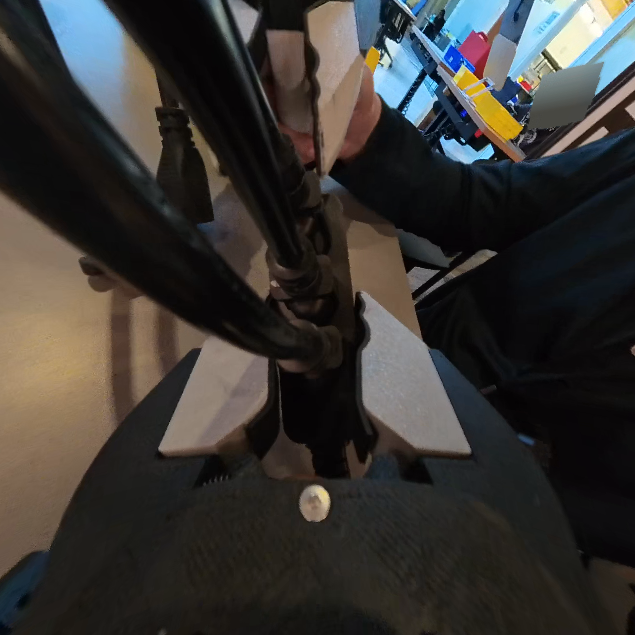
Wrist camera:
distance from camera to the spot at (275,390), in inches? The camera is 3.1 in from the spot at (275,390).
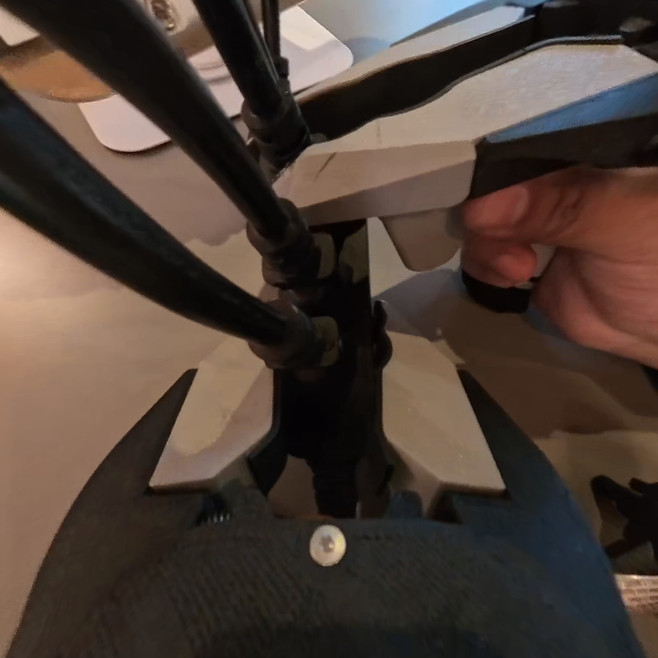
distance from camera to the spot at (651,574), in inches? The camera is 4.4 in from the spot at (651,574).
